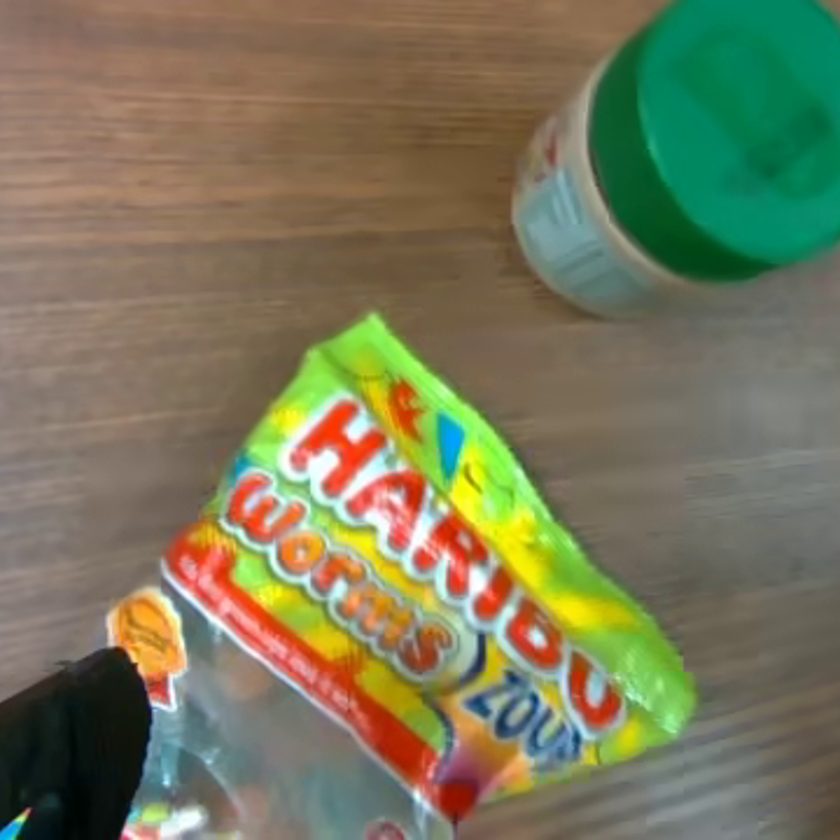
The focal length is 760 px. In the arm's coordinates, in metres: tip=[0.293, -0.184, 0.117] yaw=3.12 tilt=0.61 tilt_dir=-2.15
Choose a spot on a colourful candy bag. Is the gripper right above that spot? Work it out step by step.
Colourful candy bag: at (381, 598)
Spot straight below the gripper: (392, 572)
Offset right in the picture ≈ -0.002 m
Offset up in the picture ≈ -0.007 m
Picture right, in the arm's axes = (cos(yaw), sin(yaw)) = (cos(3.12), sin(3.12)) = (-1.000, 0.022)
Picture up, in the arm's axes = (-sin(yaw), cos(yaw)) = (-0.022, -1.000)
Move = offset right · picture right + offset up · picture up = -0.002 · (-1.000, 0.022) + (-0.007) · (-0.022, -1.000) = (0.002, 0.007) m
Goal = tip + move = (0.293, -0.184) + (0.002, 0.007) = (0.295, -0.177) m
Length of the move = √(0.002² + 0.007²) = 0.007 m
Lined up (within 0.02 m)? 0.007 < 0.02, so yes
